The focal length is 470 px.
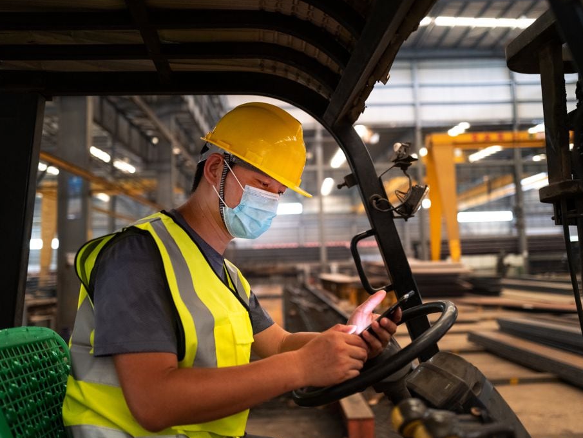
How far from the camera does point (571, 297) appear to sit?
9006 millimetres

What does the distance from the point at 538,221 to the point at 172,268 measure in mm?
30997

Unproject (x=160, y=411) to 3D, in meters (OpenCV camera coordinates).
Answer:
(-0.31, 0.45, 1.10)

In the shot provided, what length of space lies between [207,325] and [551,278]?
44.5ft

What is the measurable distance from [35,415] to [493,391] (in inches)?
49.1

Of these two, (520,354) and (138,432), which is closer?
(138,432)

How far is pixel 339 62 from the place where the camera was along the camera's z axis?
5.06ft

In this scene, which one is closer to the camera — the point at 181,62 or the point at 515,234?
the point at 181,62

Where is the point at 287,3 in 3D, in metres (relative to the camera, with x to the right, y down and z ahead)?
(-0.01, -0.67, 1.47)

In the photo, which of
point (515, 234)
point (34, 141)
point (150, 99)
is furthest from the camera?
point (515, 234)

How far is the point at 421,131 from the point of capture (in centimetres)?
1847

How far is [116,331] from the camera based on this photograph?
1.11 metres

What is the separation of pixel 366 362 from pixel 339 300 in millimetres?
9247

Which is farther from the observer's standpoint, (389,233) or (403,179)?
(403,179)

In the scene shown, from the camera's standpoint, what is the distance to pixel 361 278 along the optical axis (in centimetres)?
176

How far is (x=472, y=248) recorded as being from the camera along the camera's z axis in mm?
16090

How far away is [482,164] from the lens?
1920 cm

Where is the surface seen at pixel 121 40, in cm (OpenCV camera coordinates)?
(-59, -62, 164)

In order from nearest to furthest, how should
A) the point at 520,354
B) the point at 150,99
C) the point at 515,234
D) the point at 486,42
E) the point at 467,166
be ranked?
the point at 520,354
the point at 150,99
the point at 486,42
the point at 467,166
the point at 515,234

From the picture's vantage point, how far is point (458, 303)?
978 centimetres

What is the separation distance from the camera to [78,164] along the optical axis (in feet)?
23.8

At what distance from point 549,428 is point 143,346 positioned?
328 centimetres

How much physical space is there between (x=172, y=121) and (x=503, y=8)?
10.9 meters
